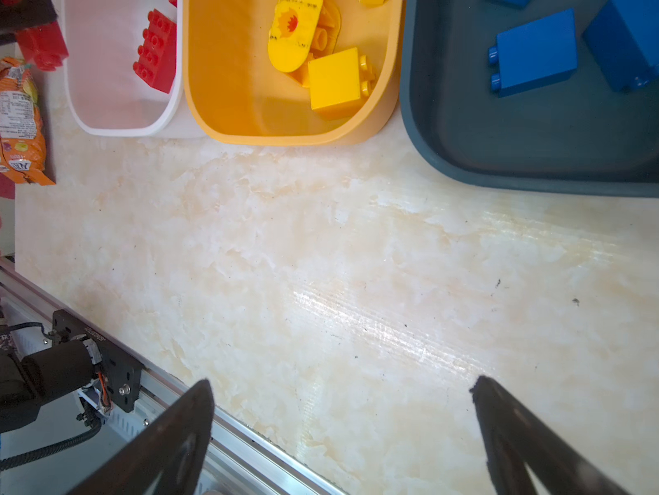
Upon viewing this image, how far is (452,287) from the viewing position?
0.21 metres

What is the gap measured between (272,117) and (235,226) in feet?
0.36

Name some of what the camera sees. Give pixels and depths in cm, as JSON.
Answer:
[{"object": "orange snack packet", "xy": [17, 122], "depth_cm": 40.7}]

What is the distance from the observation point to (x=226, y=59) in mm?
234

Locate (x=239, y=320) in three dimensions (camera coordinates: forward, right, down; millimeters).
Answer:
(303, -95, 72)

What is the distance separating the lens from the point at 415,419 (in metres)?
0.23

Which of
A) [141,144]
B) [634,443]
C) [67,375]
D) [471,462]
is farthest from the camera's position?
[67,375]

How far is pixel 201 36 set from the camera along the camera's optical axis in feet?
0.70

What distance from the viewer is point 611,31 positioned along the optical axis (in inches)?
5.30

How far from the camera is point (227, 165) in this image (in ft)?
0.95

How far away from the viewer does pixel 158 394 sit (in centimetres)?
37.9

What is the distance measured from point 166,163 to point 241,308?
0.592 feet

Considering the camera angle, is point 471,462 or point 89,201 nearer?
point 471,462

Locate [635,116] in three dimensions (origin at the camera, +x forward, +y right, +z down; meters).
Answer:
(0.149, 0.178, -0.071)

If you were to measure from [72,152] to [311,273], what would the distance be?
0.41 m

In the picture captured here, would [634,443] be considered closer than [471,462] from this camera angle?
Yes

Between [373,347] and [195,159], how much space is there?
25.9cm

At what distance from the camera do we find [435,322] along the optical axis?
215 millimetres
